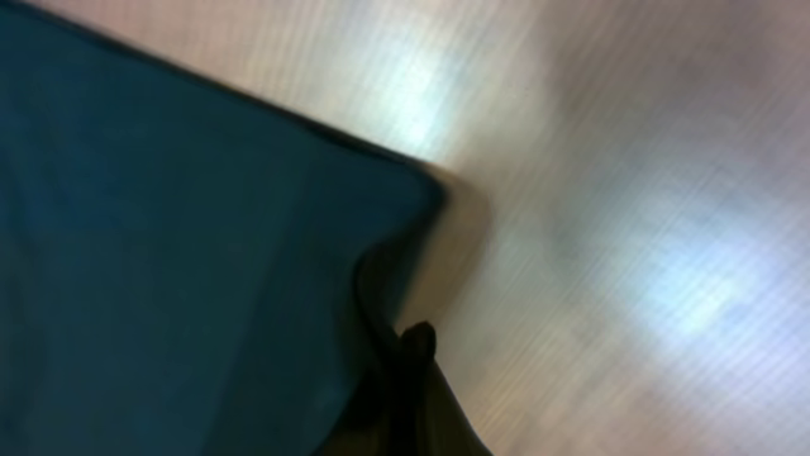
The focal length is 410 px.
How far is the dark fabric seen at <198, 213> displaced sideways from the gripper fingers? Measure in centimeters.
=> left 9.9 centimeters
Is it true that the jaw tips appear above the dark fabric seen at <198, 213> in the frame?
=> no
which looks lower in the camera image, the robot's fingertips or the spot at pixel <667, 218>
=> the robot's fingertips
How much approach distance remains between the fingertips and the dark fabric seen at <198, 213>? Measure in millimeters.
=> 110 millimeters
